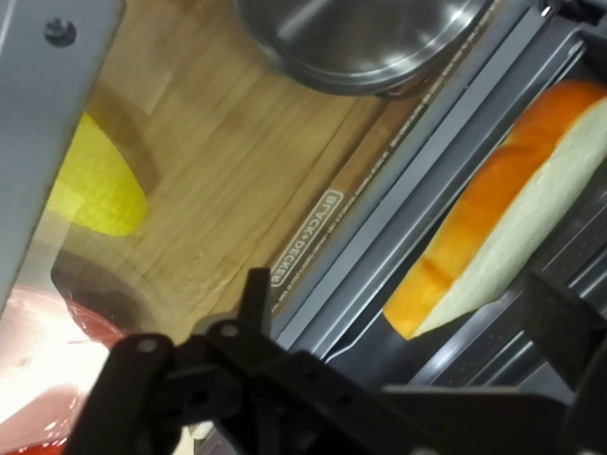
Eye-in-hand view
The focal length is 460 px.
Q1. Which one is more distant from the lens: the spot at pixel [141, 413] or the lidded steel pot near [365, 38]?
A1. lidded steel pot near [365, 38]

Q2. In this picture, how far from the camera is the spot at pixel [343, 239] (cm)? Number only.
A2. 23.9

Q3. does the spot at pixel [382, 21] sit closer to the lens than the spot at pixel [205, 183] does
Yes or no?
A3. yes

Q4. From the viewpoint of this shot, is the spot at pixel [411, 19] under 43 cm away? Yes or no?
A4. yes

